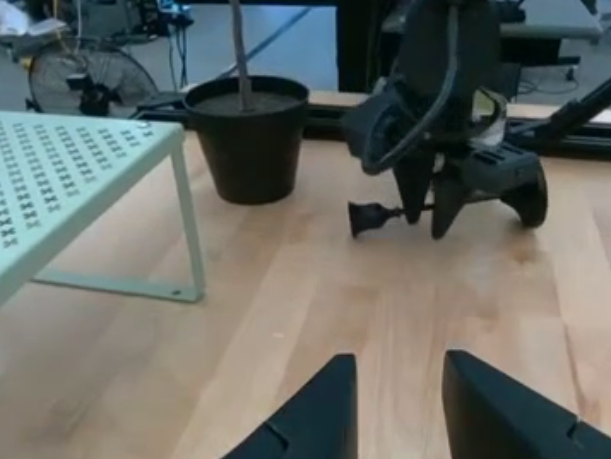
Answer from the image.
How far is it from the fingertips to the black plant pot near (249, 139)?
42.6 cm
